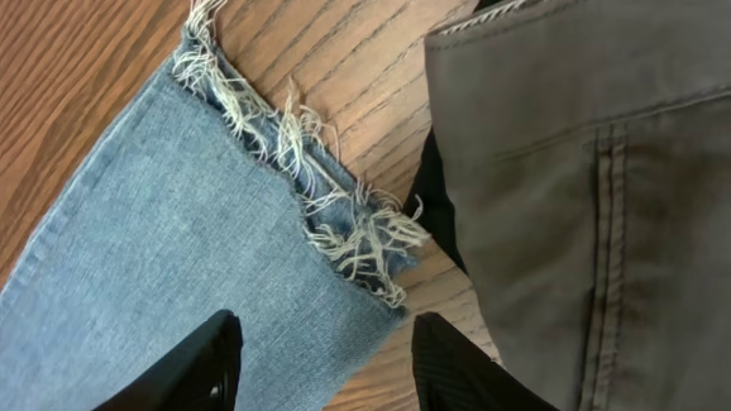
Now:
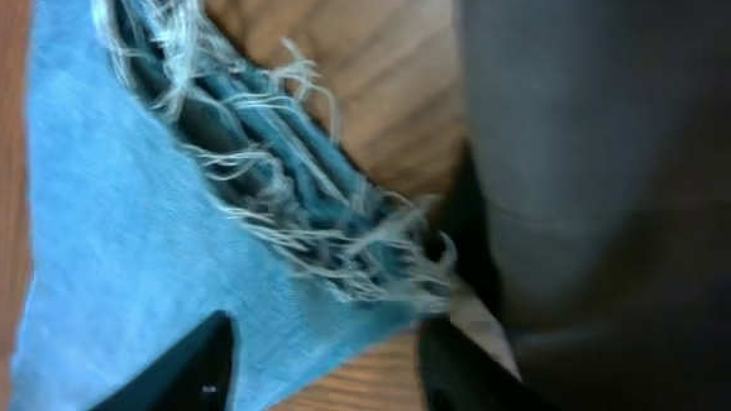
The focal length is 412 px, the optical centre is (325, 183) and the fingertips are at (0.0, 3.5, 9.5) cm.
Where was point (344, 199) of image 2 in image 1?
[344, 198]
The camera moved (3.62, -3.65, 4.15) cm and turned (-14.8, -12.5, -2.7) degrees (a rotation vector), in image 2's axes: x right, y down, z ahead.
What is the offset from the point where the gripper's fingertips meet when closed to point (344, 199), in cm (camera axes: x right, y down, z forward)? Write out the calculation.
Match in image 1: (344, 198)
Lens distortion: small
Corrected for the turn = (344, 198) rotated by (14.8, 12.5, 2.7) degrees = (440, 91)
Shift in y = 91 - 199 = -108 px
Pixels from centre = 91 - 183 = -92 px
Depth = (focal length · move down - pixels from centre · move ahead) / shift = (412 · (-3.65) - (-92) · 4.15) / (-108) = (-1503.8 - (-381.8)) / (-108) = -1122 / (-108) = 10.4 cm
Right of the camera = (x - centre x) · depth / focal length = (344 - 325) · 10.4 / 412 = 0.5 cm
Down from the camera = (y - centre y) · depth / focal length = (199 - 183) · 10.4 / 412 = 0.4 cm
From the fingertips = (right, down, depth) - fingertips = (0.5, 0.4, 10.4) - (0.0, 3.5, 9.5) = (0.5, -3.1, 0.9) cm
Between the fingers? no
